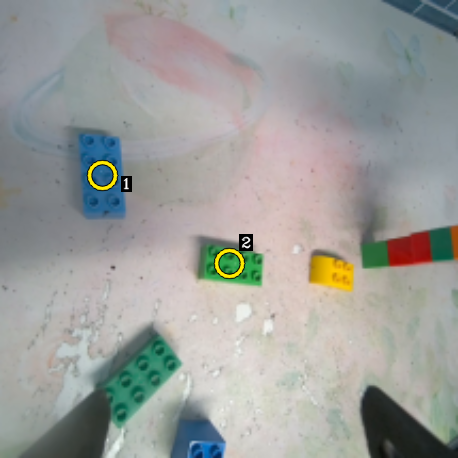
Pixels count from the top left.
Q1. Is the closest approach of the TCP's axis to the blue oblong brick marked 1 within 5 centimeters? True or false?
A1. False

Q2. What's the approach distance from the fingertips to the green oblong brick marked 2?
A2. 15.7 centimeters

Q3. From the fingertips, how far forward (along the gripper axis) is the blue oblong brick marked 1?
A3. 15.5 centimeters

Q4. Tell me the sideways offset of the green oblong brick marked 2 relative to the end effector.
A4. Left by 0.5 centimeters

